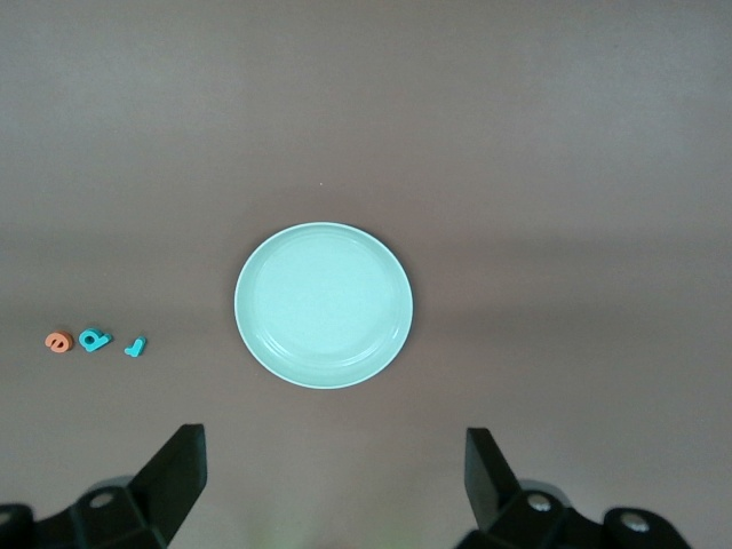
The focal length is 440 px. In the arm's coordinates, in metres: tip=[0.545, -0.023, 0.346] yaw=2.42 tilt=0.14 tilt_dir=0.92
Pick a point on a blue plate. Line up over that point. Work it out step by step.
Blue plate: pixel (324, 294)
Spot straight below the gripper: (352, 251)
Offset right in the picture ~ -0.034 m
Offset up in the picture ~ -0.051 m
Picture right, in the arm's axes = (cos(yaw), sin(yaw)) = (cos(2.42), sin(2.42)) = (-0.751, 0.661)
Picture up, in the arm's axes = (-sin(yaw), cos(yaw)) = (-0.661, -0.751)
Move = offset right * picture right + offset up * picture up = -0.034 * (-0.751, 0.661) + (-0.051) * (-0.661, -0.751) = (0.059, 0.016) m
Goal = tip + move = (0.545, -0.023) + (0.059, 0.016) = (0.604, -0.007) m
Distance to move = sqrt(0.059**2 + 0.016**2) = 0.061 m
Lined up before the move (within 0.02 m)? 0.061 >= 0.02, so no
